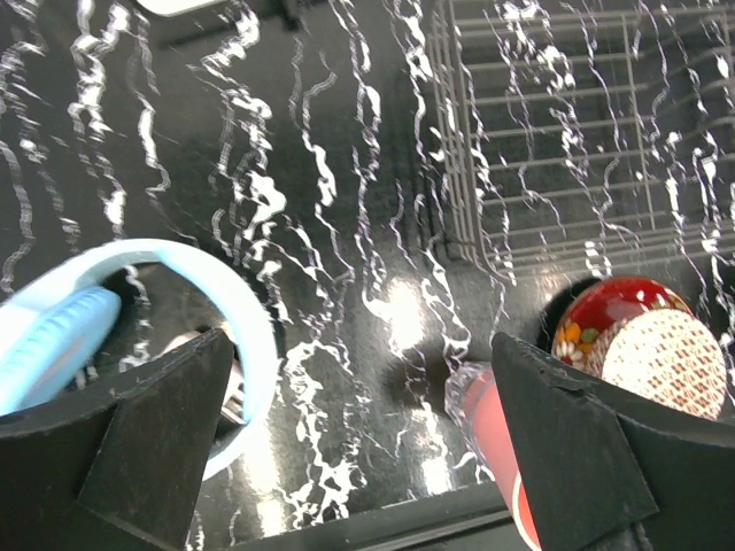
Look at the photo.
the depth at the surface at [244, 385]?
It's about 34.3 cm away.
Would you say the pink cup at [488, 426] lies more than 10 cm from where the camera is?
Yes.
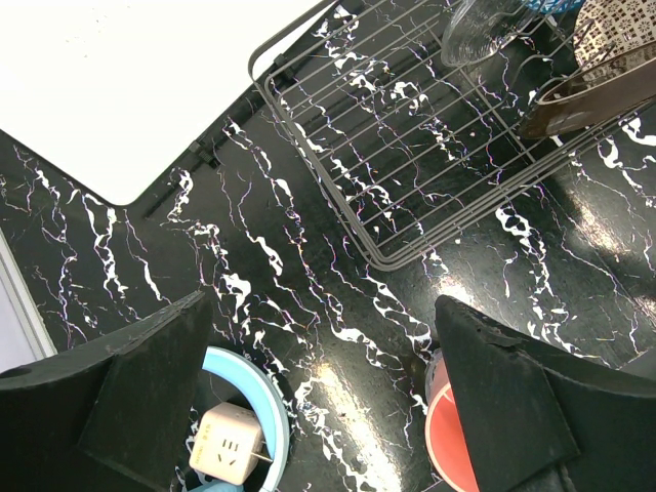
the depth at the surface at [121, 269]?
It's about 49.0 cm away.
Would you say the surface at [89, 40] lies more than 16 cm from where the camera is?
Yes.
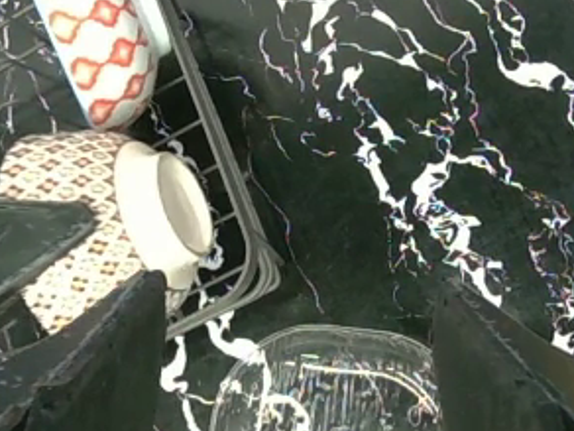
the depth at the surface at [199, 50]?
It's about 48.1 cm away.
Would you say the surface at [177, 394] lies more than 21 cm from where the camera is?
Yes.
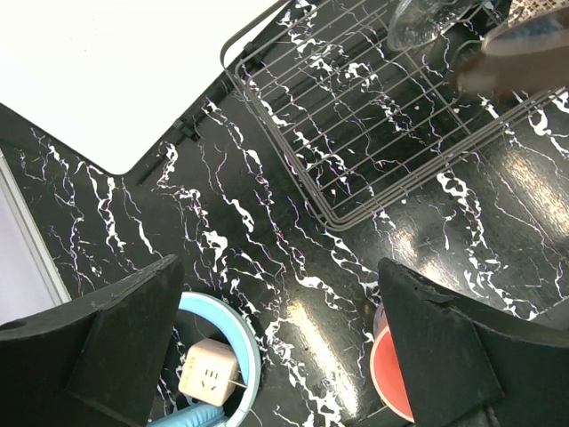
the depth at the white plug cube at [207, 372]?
It's about 40.4 cm away.
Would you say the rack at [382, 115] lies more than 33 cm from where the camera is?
Yes.
